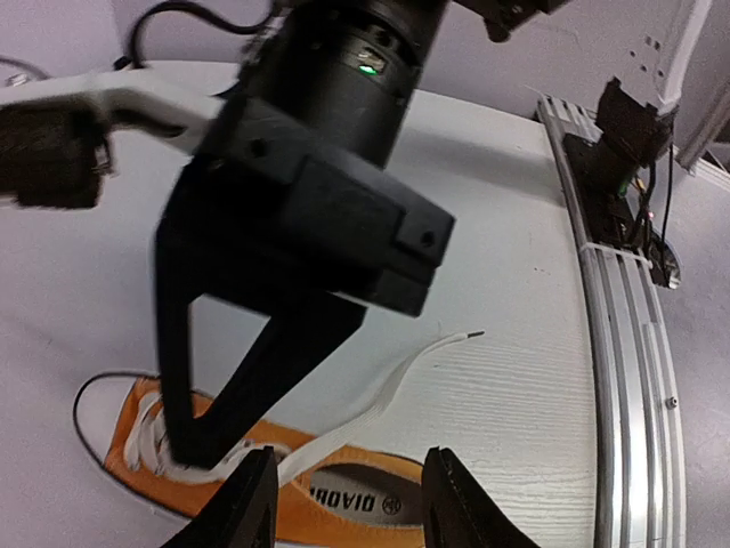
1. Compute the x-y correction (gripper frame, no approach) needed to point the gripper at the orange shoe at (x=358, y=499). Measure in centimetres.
right 0.2 centimetres / down 12.9 centimetres
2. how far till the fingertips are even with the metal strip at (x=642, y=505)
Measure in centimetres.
about 4.5 centimetres
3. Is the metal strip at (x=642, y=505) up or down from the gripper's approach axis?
down
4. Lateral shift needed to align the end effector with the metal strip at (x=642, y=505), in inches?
right 8.9 inches
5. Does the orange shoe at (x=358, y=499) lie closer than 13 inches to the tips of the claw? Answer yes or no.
yes
